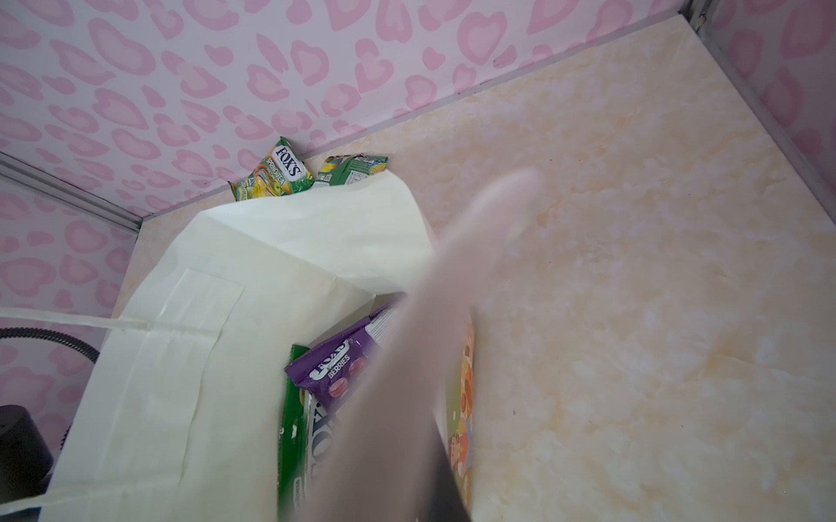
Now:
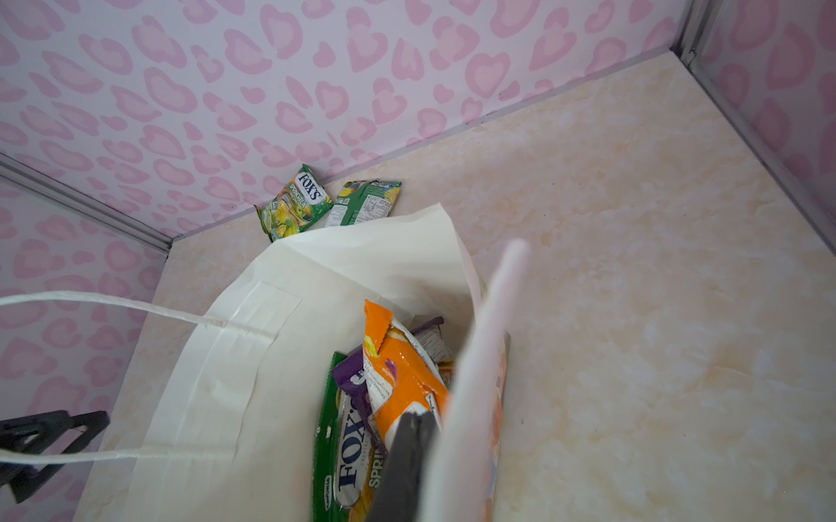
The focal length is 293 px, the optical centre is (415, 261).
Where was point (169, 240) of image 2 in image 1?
[138, 220]
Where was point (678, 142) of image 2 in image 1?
[685, 115]
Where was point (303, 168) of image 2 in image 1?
[281, 141]
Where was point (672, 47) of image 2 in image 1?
[681, 10]
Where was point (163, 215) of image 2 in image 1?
[130, 192]
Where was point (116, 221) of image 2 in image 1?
[75, 198]
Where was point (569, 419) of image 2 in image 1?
[563, 409]
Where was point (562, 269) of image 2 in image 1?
[559, 252]
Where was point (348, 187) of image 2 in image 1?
[330, 162]
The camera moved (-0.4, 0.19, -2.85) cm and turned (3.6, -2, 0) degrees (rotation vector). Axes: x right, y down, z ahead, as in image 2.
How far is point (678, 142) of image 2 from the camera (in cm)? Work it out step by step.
Match in image 1: (685, 115)
Lens distortion: small
With the camera's turn undone = (685, 115) rotated by (-3.6, 2, 0) degrees = (696, 133)
Disparity in x = 696 - 678 = 18 px
Pixels from centre = 696 - 415 = 281 px
Depth = (focal length * move right - pixels from centre * move ahead) / disparity = (293 * (-0.4) - 281 * (-2.85)) / 18 = (-117.2 - (-800.85)) / 18 = 683.65 / 18 = 38.0 cm
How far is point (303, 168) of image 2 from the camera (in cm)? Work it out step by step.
Match in image 1: (281, 141)
Lens distortion: small
With the camera's turn undone = (281, 141) rotated by (-3.6, 2, 0) degrees = (296, 164)
Disparity in x = 296 - 303 = -7 px, too small to triangulate
Estimated depth: about 61.6 cm
